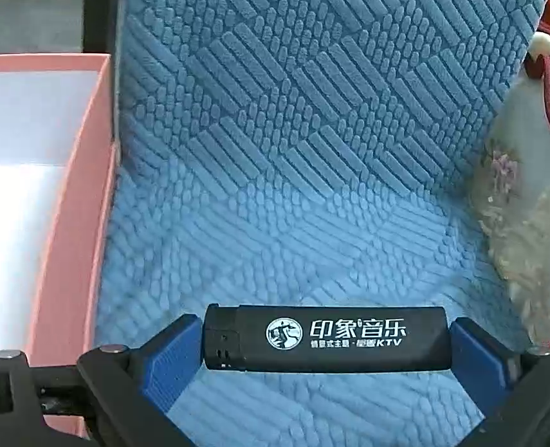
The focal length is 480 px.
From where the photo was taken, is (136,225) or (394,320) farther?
(136,225)

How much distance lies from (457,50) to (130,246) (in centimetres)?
32.4

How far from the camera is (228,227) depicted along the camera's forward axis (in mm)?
411

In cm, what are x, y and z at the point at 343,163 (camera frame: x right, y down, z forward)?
(6.4, -5.7, 44.9)

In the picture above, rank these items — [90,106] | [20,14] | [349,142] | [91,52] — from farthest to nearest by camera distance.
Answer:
[20,14] → [349,142] → [91,52] → [90,106]

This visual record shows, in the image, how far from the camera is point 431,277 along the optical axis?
41.0 centimetres

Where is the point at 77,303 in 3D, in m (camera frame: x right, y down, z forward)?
(-0.117, 0.047, 0.264)

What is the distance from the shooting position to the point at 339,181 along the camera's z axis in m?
0.457

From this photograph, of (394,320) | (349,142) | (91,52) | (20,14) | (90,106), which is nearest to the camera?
(394,320)

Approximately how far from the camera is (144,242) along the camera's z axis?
0.381 m

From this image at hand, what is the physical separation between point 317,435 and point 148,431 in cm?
25.2

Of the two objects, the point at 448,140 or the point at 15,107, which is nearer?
the point at 15,107

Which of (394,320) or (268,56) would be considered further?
(268,56)

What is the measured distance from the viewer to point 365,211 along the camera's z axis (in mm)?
456

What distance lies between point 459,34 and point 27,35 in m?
1.405

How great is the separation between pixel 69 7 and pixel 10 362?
1724mm

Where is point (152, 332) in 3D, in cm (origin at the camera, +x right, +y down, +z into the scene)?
(-8.8, 7.6, 32.7)

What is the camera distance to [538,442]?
0.066 metres

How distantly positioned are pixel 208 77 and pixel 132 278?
0.174 meters

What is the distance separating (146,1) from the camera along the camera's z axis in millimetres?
329

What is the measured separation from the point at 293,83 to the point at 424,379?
10.37 inches

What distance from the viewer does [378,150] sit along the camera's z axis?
44.6 centimetres

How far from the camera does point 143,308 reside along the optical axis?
13.33 inches
